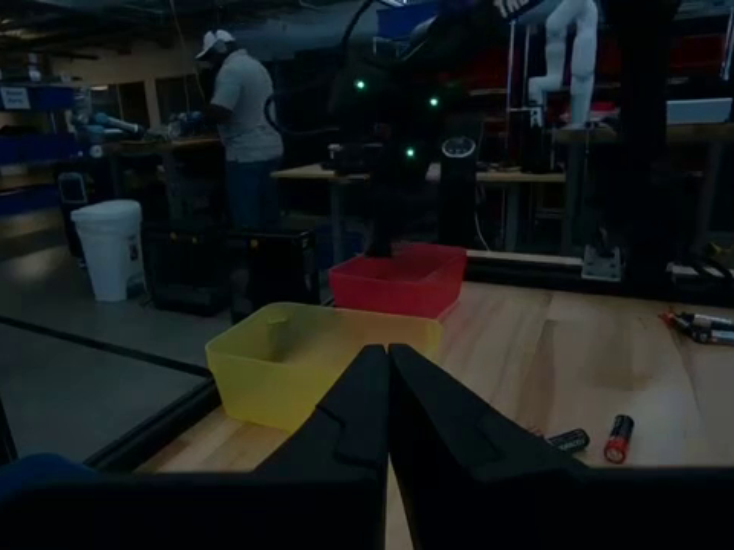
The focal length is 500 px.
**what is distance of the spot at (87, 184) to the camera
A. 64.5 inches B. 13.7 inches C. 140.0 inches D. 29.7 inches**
C

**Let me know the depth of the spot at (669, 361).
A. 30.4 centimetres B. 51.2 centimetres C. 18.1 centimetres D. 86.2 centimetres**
B

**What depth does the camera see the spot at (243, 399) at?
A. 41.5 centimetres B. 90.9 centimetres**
A

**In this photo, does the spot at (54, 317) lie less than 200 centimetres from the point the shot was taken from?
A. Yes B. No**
B

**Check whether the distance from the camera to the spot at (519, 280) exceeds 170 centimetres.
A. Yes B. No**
B

